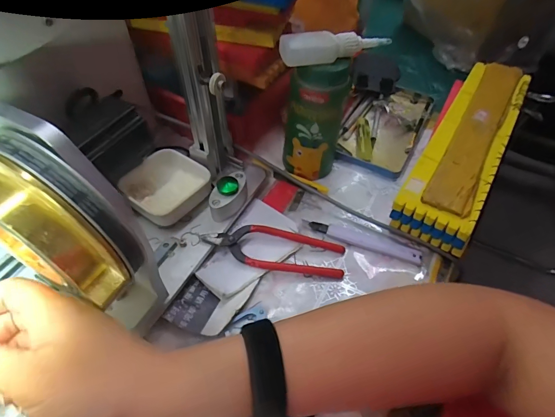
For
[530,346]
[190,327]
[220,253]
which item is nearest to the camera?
[530,346]

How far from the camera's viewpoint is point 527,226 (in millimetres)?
1204

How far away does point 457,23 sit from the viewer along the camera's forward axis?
589 millimetres

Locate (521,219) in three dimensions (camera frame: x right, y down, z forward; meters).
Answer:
(0.827, 0.037, 1.218)

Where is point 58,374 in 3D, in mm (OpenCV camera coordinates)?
(-108, 82, 177)

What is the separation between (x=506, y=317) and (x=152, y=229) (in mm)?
318

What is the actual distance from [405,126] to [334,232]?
0.739ft

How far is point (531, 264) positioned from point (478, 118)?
3.381 feet

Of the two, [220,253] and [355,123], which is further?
[355,123]

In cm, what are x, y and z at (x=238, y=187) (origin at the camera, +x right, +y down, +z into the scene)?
(-4.2, -2.3, 38.8)

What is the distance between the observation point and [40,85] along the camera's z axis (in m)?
0.33

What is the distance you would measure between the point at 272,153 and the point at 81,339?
13.20 inches

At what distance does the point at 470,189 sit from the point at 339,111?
0.16 m

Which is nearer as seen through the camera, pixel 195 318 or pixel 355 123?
pixel 195 318

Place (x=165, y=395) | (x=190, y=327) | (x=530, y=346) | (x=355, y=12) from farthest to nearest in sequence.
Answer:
(x=355, y=12) > (x=190, y=327) > (x=530, y=346) > (x=165, y=395)

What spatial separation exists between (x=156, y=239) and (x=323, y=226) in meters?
0.18

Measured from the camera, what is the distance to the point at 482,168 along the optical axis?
402 millimetres

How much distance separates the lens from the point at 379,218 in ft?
1.37

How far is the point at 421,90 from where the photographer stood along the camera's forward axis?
0.60 metres

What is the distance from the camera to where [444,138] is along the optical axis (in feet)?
1.43

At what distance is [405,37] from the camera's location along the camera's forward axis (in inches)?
27.00

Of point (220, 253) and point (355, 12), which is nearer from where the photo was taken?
point (220, 253)

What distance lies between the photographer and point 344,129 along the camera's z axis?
51.2 centimetres
